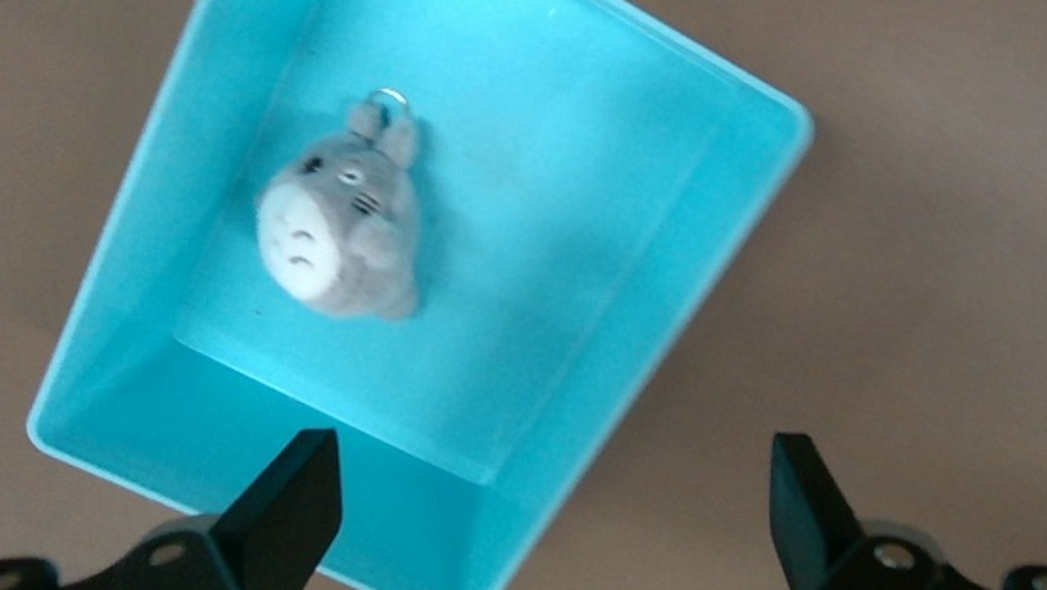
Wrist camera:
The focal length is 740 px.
Input: Would you say the plush at (339, 233) is wider than 30 millimetres?
Output: Yes
Input: Compare the depth of the container at (558, 207) and the plush at (339, 233). Which is farther?
Output: the container
Input: Quick check: how far is the container at (558, 207) from the plush at (339, 233)?
Output: Close to 124 millimetres.
